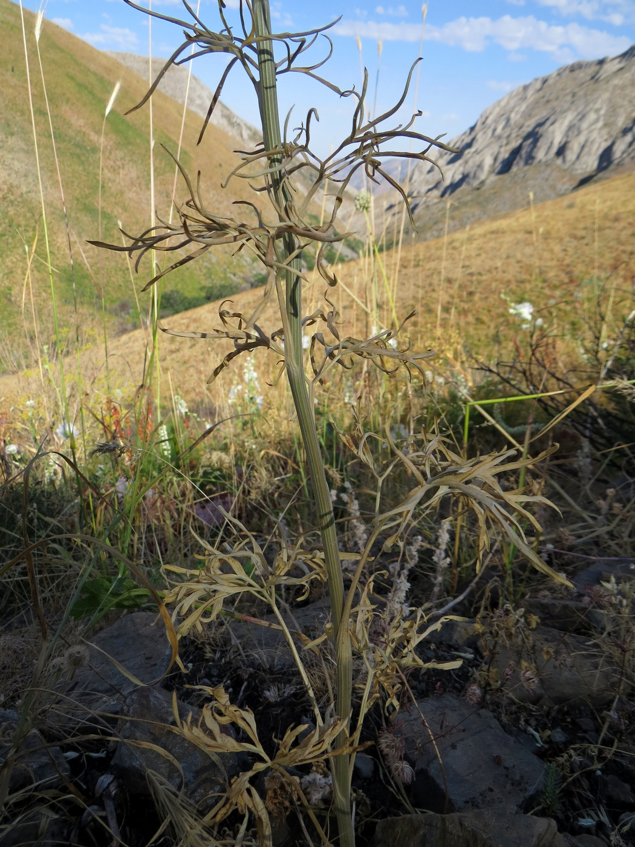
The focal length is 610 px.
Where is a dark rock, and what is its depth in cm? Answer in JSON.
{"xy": [465, 759], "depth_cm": 80.0}
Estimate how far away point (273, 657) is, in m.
0.971
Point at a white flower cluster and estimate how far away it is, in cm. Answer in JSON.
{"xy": [440, 558], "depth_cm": 104.8}
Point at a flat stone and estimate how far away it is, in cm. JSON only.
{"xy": [554, 668], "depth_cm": 91.8}
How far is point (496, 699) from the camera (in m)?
0.884
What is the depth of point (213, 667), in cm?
97.1
